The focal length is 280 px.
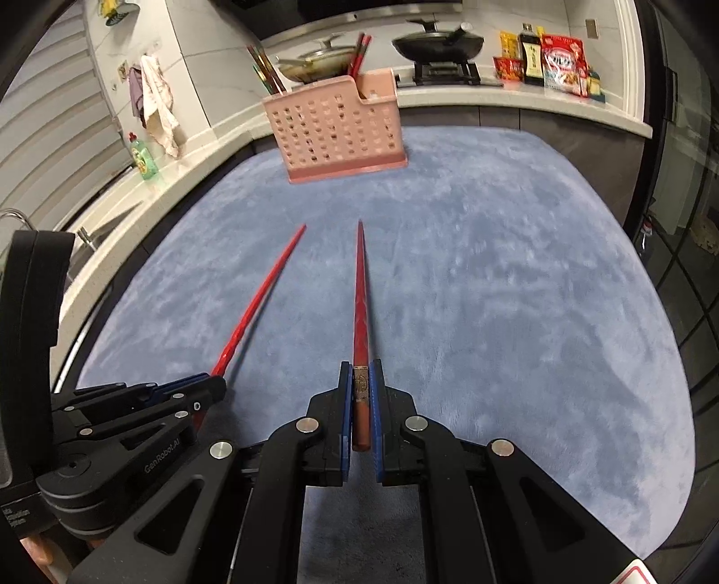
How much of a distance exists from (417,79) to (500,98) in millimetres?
327

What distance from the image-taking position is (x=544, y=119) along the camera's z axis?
20.60 inches

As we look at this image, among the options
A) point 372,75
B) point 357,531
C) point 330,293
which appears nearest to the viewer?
point 357,531

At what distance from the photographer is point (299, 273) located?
0.251 meters

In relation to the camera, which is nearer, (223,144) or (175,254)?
(175,254)

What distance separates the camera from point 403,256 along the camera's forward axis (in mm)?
239

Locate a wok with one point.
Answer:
(438,45)

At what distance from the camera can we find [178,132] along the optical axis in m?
0.687

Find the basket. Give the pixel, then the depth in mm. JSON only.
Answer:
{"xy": [337, 130], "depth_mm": 327}

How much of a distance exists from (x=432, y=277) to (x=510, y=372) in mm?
97

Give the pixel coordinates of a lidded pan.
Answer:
(319, 61)

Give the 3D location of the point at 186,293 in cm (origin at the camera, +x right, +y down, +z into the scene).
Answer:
(-19.9, -1.0, 27.3)

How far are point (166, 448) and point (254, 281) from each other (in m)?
0.202

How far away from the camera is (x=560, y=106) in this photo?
0.464m

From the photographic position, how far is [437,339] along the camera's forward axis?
0.181 m

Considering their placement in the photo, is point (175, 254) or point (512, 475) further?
point (175, 254)

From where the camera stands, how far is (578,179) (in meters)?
0.280

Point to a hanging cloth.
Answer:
[157,107]

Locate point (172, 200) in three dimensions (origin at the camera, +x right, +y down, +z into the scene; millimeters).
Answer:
(-405, -218, 469)

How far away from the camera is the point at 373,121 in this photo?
31.8 centimetres

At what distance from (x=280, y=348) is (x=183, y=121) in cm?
96.8

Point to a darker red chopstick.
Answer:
(360, 292)
